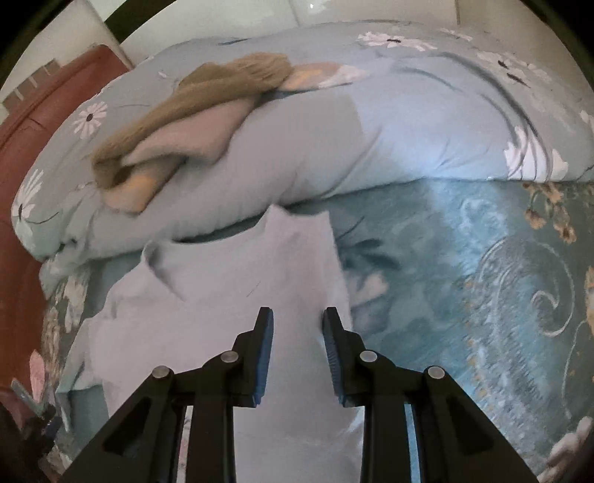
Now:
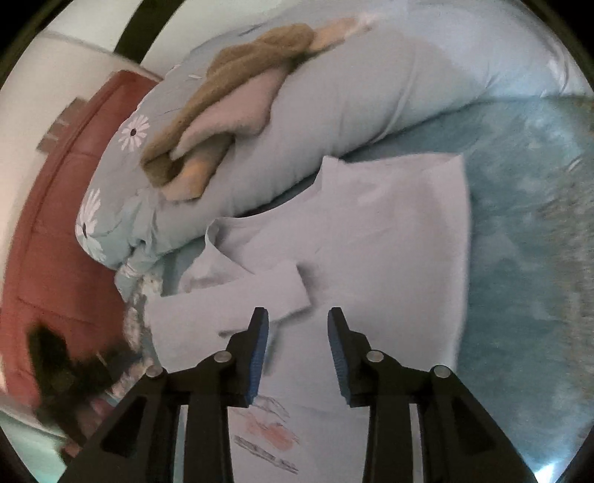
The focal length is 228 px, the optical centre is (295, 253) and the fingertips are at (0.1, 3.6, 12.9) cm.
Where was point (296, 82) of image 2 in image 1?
[261, 120]
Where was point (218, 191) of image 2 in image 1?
[160, 211]
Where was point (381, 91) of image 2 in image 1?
[341, 151]
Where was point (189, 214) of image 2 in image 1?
[127, 227]
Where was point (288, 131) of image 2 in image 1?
[242, 168]
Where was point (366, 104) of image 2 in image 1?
[323, 161]
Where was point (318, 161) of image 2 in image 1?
[264, 205]
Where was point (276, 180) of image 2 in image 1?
[220, 214]
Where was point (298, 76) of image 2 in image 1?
[264, 114]
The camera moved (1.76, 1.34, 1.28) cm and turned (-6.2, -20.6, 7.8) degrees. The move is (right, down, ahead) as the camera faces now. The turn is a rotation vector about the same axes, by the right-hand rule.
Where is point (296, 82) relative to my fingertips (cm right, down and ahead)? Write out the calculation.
In image 1: (261, 120)
Lens distortion: too large to triangulate
Depth: about 19.7 cm
Right of the camera: about 0.1 cm
Down from the camera: about -18.6 cm
Offset = (right, down, depth) - fingertips = (0.1, -18.6, 19.7) - (0.1, 3.6, 12.9) = (0.0, -22.2, 6.8) cm
Between the fingers? no
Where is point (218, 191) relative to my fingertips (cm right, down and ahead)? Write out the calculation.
In image 1: (160, 211)
Lens distortion: too large to triangulate
Depth: about 25.1 cm
Right of the camera: about -9.2 cm
Down from the camera: about -7.3 cm
Offset = (right, down, depth) - fingertips = (-9.2, -7.3, 25.1) - (0.1, 3.6, 12.9) = (-9.3, -10.9, 12.2) cm
Between the fingers? no
